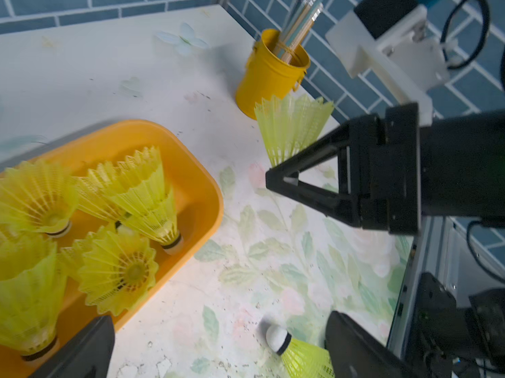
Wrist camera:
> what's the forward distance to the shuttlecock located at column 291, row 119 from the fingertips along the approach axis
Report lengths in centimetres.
Approx. 13.7 cm.
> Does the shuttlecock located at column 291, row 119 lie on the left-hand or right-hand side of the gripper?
Easy: right.
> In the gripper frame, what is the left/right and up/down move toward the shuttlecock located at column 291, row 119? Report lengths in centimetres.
Shift 6.2 cm to the right and 4.9 cm up.
